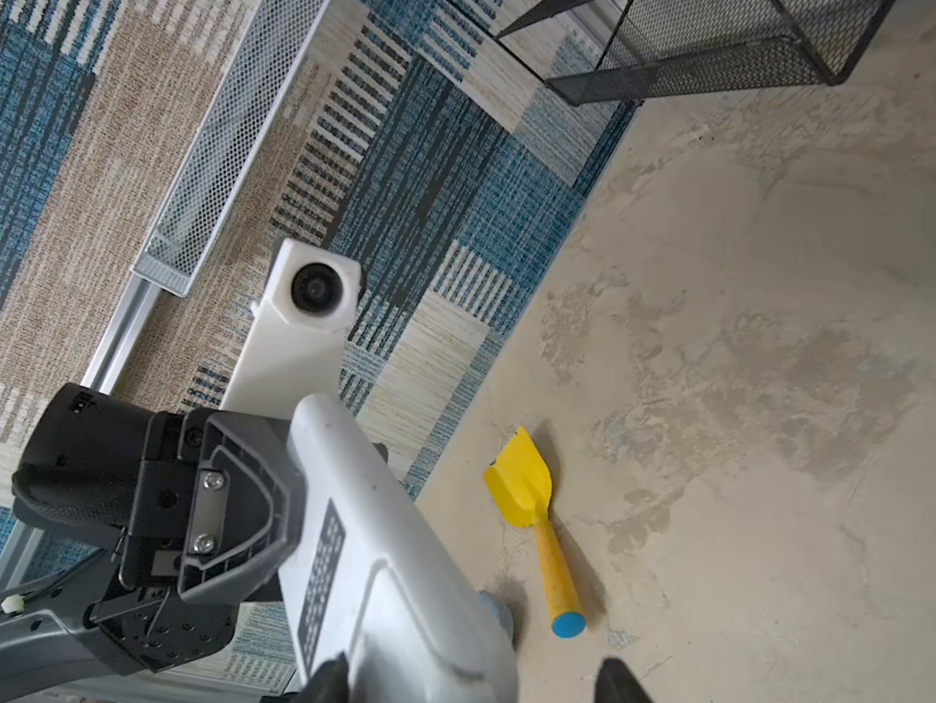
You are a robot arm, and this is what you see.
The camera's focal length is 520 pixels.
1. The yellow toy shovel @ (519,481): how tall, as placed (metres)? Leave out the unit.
0.034
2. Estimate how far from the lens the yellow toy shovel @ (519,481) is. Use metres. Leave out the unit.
0.512
